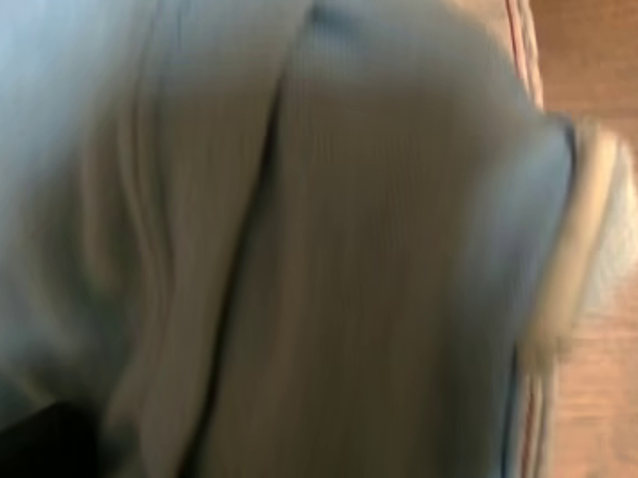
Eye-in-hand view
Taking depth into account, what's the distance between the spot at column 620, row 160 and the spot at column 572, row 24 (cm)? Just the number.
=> 6.0
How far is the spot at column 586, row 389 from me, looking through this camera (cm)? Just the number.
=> 22.7
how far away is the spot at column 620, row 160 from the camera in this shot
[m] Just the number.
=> 0.224
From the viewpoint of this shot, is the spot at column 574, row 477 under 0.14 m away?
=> no
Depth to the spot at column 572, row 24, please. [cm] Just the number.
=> 23.1
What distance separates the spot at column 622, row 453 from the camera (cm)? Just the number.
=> 22.4
